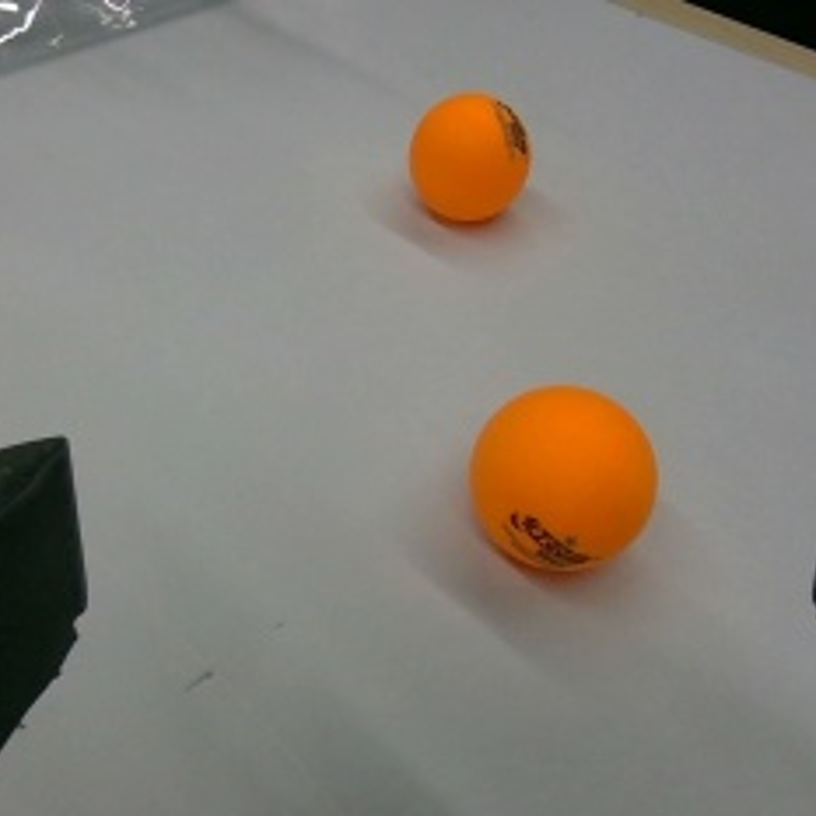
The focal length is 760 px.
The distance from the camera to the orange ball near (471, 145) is 234 millimetres.
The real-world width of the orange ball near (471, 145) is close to 38 millimetres.
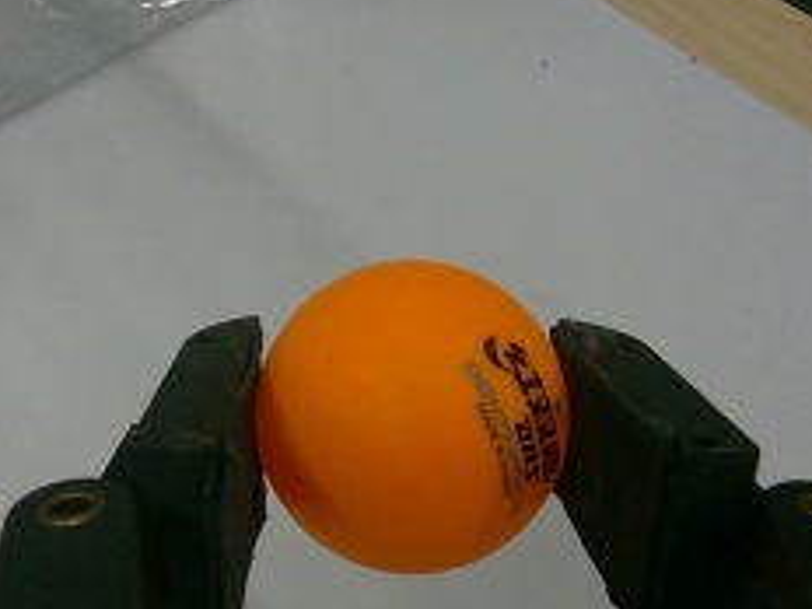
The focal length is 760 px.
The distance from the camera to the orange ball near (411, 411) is 78 millimetres.
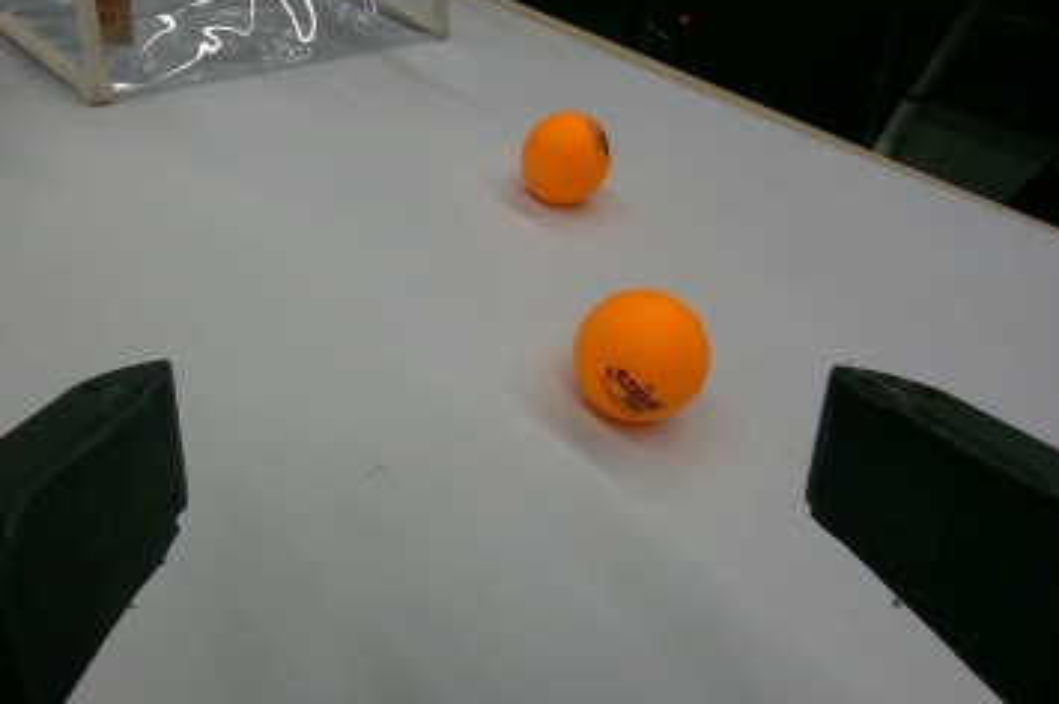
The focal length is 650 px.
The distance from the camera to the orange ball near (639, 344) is 181 millimetres.
